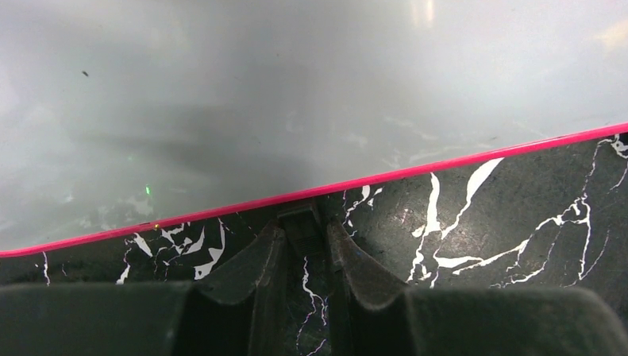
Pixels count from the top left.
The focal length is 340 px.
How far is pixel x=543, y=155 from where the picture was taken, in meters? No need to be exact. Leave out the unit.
0.15
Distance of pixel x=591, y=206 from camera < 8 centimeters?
no
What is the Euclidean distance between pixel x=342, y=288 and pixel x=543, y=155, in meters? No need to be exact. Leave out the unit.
0.12
